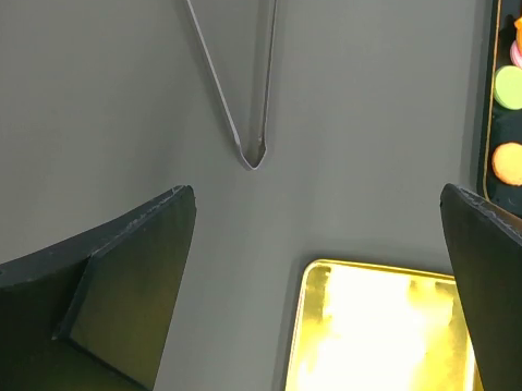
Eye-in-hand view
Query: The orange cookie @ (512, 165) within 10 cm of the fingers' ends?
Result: Nope.
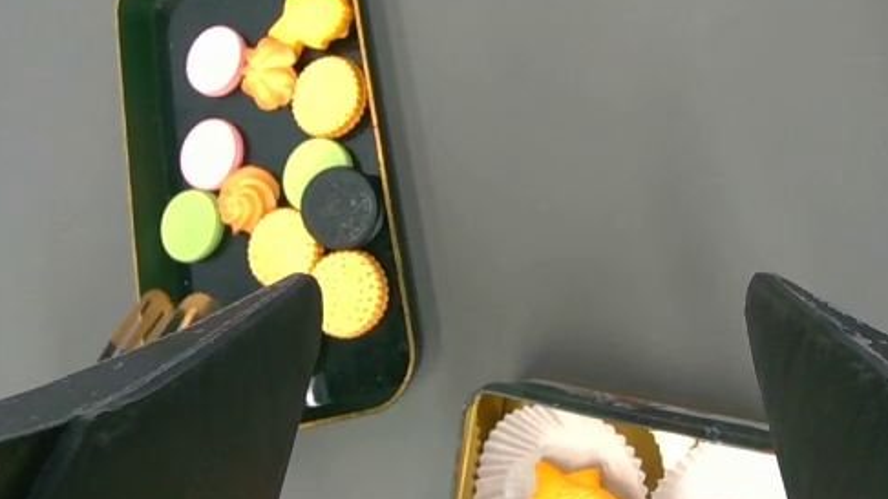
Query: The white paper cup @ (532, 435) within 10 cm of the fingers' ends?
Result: Nope.
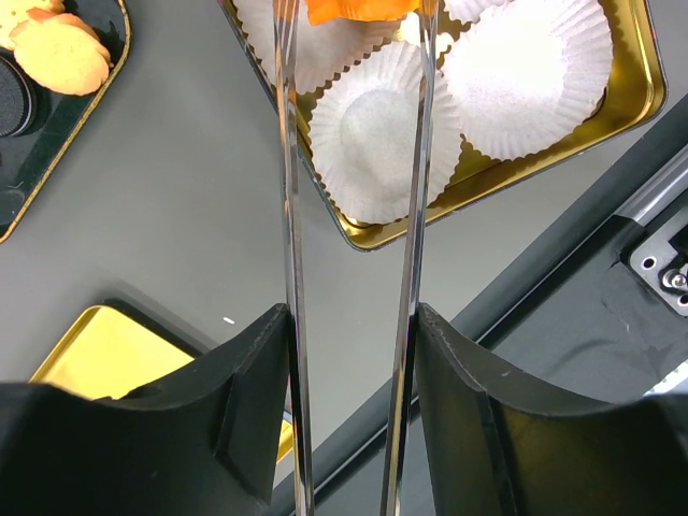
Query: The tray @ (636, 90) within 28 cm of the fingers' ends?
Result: Yep.
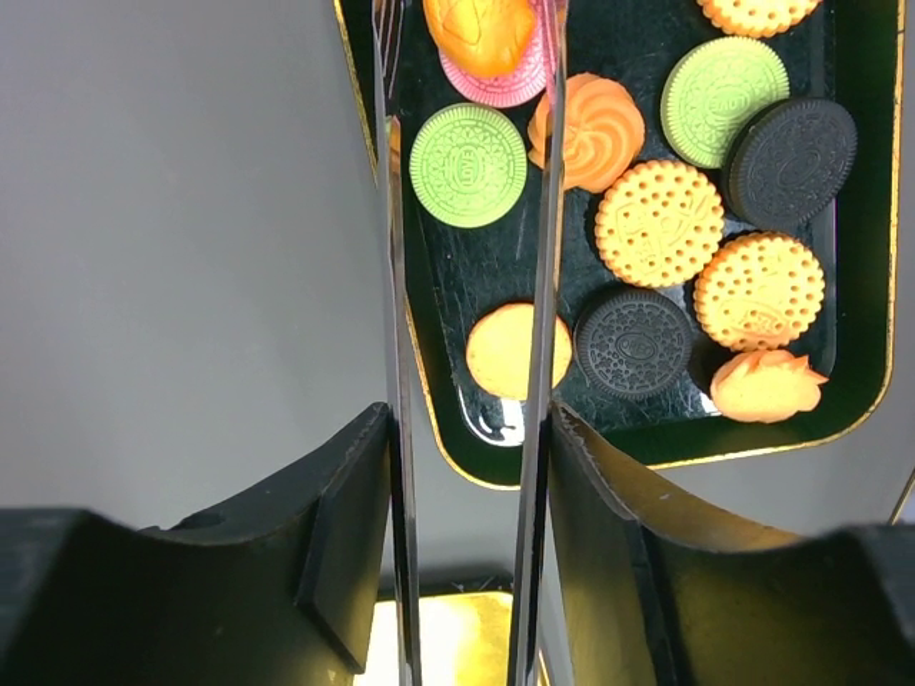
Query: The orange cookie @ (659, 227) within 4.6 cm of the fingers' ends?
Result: Nope.
